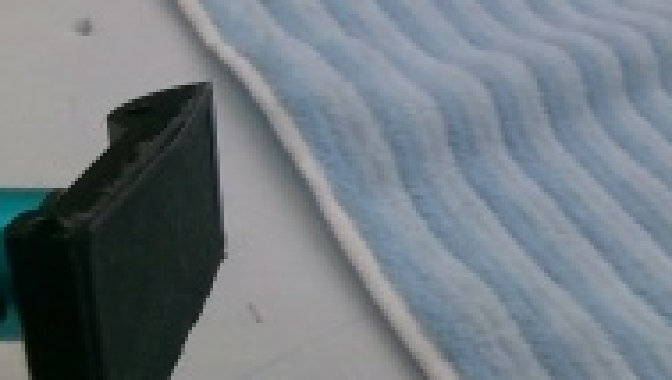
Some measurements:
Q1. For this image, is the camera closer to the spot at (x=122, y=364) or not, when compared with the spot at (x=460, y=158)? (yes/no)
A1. Yes.

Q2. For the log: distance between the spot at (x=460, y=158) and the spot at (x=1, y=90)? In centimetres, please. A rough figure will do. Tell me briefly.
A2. ~12 cm

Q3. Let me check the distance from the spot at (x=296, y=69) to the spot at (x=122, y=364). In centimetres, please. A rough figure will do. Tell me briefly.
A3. 16 cm

